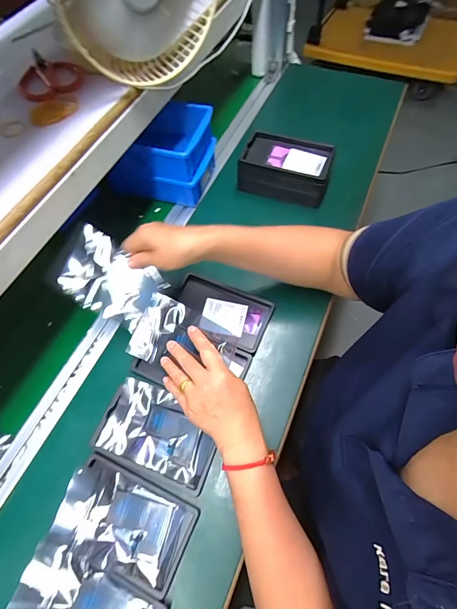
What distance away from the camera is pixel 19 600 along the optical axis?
13.87 inches

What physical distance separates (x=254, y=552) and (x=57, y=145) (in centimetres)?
57.9

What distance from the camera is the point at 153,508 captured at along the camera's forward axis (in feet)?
1.291

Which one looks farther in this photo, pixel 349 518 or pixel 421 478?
pixel 349 518

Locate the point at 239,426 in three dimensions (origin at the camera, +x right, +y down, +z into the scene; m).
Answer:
(0.013, 0.139, 0.364)

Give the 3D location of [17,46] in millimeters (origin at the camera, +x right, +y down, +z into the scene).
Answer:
(-321, -394, 485)

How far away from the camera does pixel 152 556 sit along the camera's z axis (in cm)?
37.1

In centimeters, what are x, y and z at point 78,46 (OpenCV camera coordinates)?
(-16.4, -28.2, 34.8)

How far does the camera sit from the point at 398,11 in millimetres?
1721

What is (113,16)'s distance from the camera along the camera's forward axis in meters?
0.374

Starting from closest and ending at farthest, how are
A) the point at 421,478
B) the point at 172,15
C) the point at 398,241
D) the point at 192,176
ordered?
the point at 421,478, the point at 398,241, the point at 172,15, the point at 192,176

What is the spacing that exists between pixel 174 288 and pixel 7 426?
31.4 centimetres

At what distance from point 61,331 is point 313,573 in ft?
1.548

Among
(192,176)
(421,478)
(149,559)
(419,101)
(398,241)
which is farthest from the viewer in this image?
(419,101)

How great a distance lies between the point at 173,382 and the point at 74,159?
295 mm

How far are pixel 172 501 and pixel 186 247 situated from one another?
319 millimetres

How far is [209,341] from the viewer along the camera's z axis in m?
0.408

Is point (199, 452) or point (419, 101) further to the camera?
point (419, 101)

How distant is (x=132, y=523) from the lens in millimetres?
386

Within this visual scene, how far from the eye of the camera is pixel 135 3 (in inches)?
13.66

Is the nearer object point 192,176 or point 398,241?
point 398,241

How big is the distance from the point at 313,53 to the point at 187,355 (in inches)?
83.27

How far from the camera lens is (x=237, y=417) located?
366 mm
